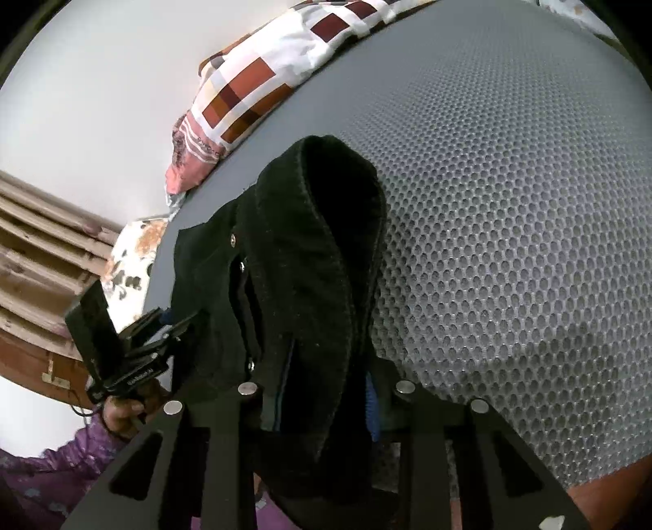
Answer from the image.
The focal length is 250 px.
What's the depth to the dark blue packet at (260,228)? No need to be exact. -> not found
